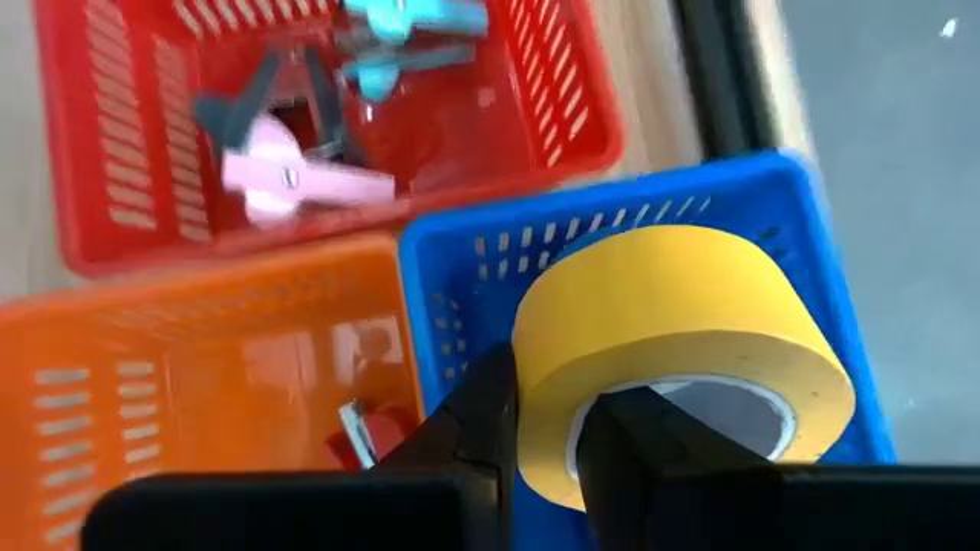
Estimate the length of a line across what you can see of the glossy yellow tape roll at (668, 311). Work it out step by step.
Physical size: about 4.9 cm
Edge pixels: (520, 387), (817, 326)
Size in the image = sqrt((817 - 520)^2 + (387 - 326)^2) = 303 px
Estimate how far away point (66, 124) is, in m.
0.13
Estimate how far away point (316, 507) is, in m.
0.04
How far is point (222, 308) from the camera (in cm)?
14.8
